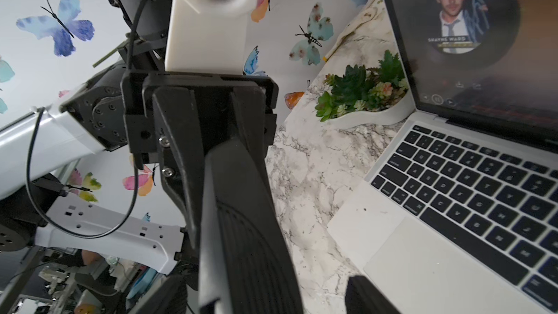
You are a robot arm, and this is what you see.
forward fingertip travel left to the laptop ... 5.1 inches
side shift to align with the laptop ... 8.1 inches right
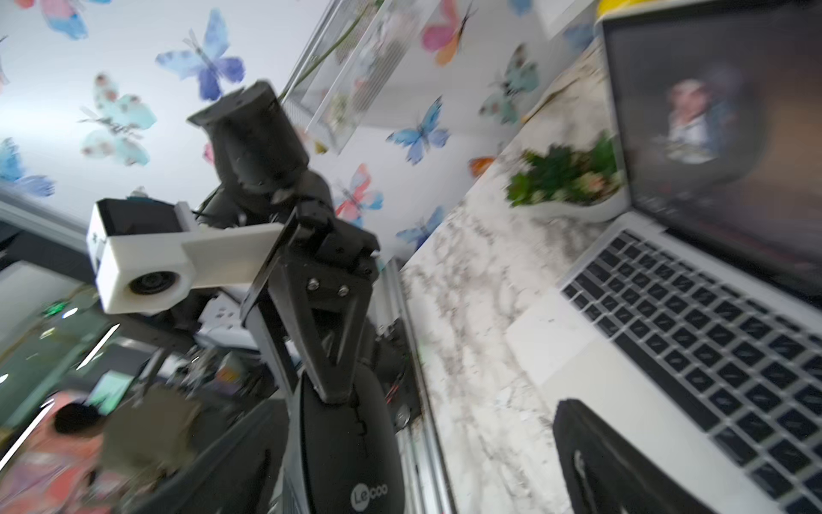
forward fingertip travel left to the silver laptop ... 6.0 inches
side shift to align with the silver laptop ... 9.5 inches right
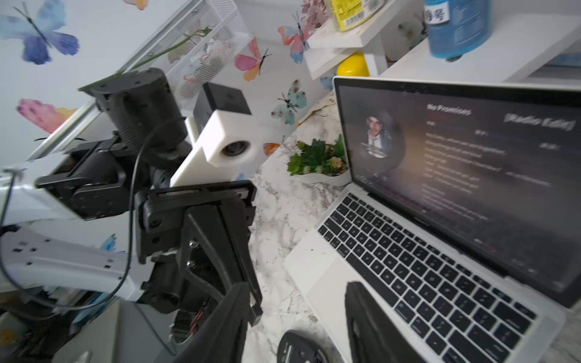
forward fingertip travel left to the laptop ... 6.2 inches
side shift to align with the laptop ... 8.1 inches right
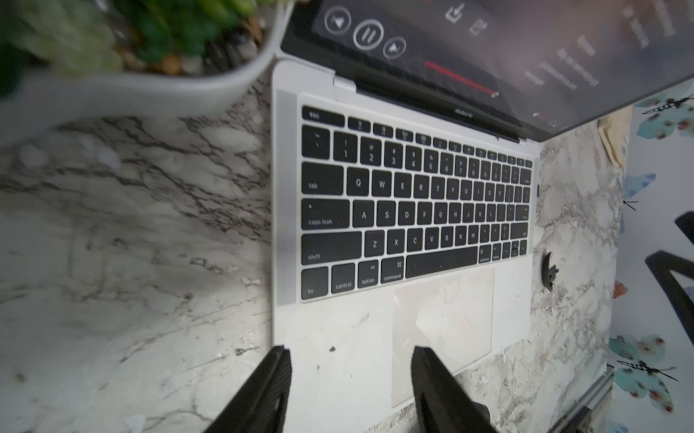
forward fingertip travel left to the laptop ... 4.8 inches
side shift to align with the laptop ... 2.0 inches right
